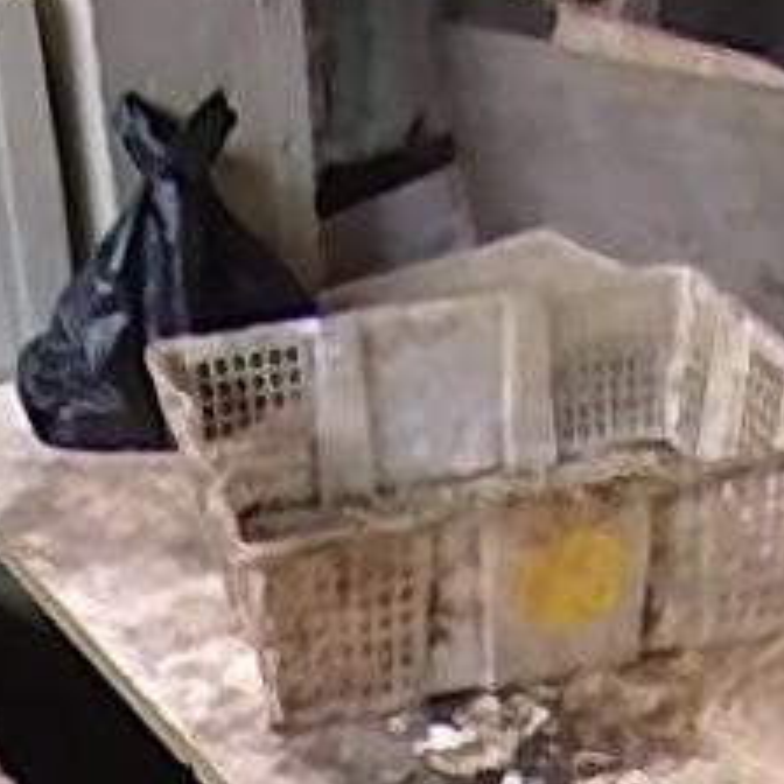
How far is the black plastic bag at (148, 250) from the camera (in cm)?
160.9
